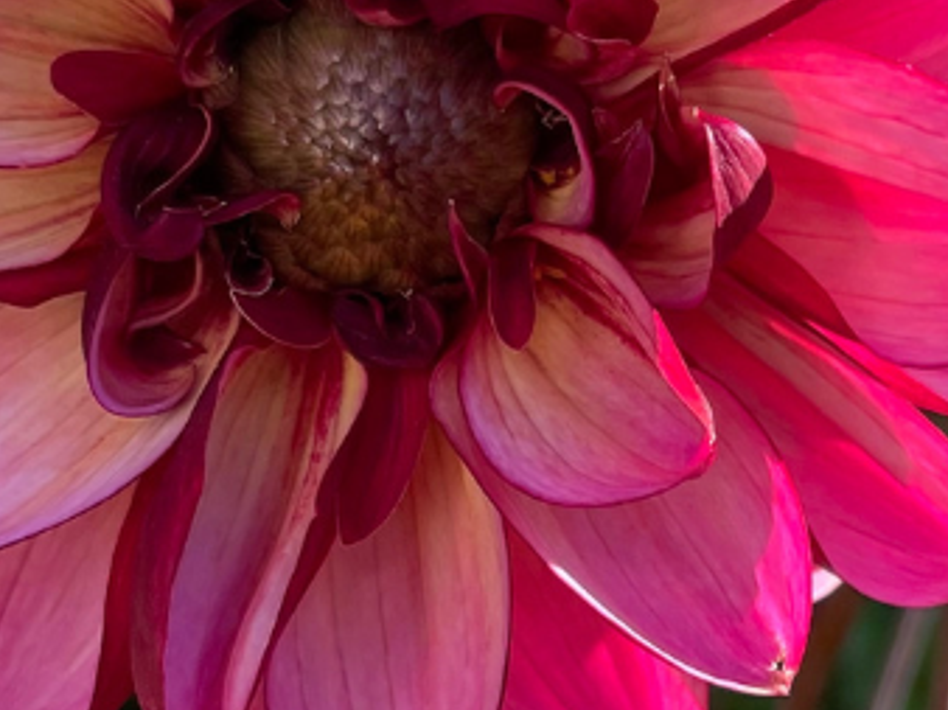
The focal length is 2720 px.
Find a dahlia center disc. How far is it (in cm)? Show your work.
Location: (374, 144)
Opposite edges: (259, 29), (481, 237)
Apparent size = √((481 − 259)² + (237 − 29)²) = 304 px
Real size ≈ 2.0 cm
Depth = focal length × real size ÷ apparent size = 2720 × 2.0 ÷ 304 = 17.9 cm
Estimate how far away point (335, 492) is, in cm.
17.7
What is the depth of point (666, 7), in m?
0.167
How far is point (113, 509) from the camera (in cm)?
18.1
